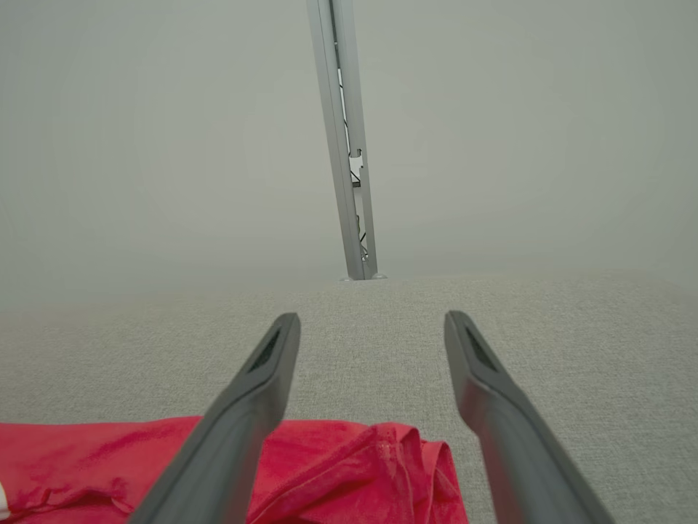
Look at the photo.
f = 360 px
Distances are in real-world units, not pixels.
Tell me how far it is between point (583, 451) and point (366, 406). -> 141 mm
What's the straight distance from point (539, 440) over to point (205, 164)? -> 784 mm
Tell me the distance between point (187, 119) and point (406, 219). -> 462 mm
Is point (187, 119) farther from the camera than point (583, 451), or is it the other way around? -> point (187, 119)
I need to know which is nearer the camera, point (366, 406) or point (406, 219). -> point (366, 406)
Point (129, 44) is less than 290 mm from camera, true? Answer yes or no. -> no
